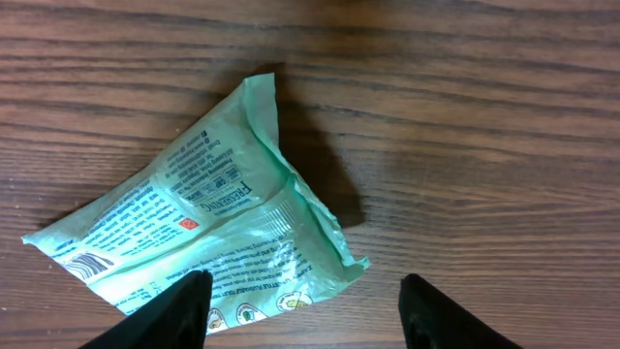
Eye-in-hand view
hey which is nearer the gripper tips, the barcode or the teal packet? Format: JSON -> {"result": "teal packet"}
